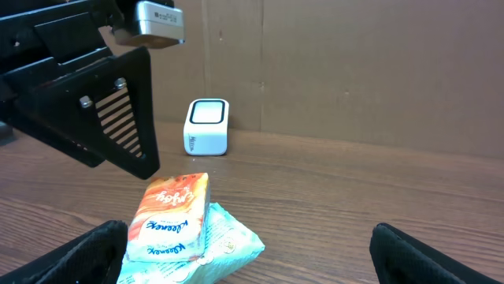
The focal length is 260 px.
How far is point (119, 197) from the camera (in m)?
0.410
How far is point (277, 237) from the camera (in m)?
0.334
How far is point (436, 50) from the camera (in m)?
0.485
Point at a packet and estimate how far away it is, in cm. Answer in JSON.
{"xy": [167, 231], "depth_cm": 17.4}
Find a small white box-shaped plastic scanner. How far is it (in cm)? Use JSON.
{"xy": [205, 126], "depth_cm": 52.2}
